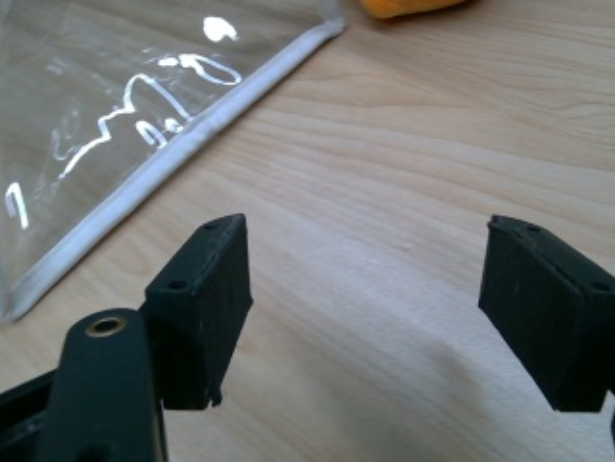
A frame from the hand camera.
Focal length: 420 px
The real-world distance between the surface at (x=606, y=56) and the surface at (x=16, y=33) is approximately 33 centimeters.
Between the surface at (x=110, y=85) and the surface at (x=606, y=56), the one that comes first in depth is the surface at (x=606, y=56).
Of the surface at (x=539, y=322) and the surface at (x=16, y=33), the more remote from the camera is the surface at (x=16, y=33).
